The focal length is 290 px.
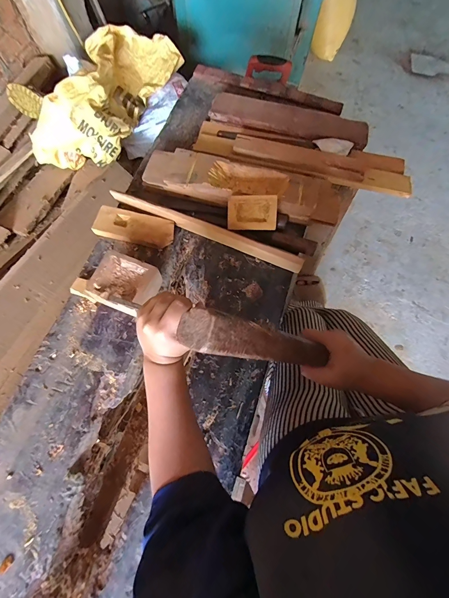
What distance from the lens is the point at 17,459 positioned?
1.505 ft

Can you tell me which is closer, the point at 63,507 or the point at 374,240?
the point at 63,507

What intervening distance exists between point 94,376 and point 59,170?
106.8cm

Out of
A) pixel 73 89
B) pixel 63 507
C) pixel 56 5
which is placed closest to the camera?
pixel 63 507

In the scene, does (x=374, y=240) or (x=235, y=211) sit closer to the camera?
(x=235, y=211)

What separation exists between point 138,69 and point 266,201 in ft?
3.75

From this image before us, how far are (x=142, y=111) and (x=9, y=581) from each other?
1.43 metres

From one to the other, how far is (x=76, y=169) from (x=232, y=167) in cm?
88.1

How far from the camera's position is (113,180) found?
1.05 metres

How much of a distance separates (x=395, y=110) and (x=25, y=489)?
8.004 feet

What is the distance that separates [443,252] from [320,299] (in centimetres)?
79.4

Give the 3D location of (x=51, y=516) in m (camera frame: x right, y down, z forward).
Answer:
(-0.258, 0.326, 0.432)

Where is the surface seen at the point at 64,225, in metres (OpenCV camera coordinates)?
(-0.515, -0.236, 0.931)

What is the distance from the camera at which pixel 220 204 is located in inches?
23.41

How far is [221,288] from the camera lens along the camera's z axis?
1.842ft

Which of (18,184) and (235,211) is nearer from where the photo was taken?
(235,211)

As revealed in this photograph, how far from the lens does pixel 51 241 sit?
35.50 inches

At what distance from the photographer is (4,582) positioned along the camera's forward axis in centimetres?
40.6

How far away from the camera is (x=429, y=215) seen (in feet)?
4.92

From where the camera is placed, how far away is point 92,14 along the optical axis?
4.139 feet

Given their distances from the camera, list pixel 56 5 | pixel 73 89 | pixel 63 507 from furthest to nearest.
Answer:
pixel 56 5, pixel 73 89, pixel 63 507

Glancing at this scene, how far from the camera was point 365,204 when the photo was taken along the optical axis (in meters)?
1.48

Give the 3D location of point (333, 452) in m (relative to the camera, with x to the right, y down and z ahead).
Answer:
(0.097, 0.137, 0.258)
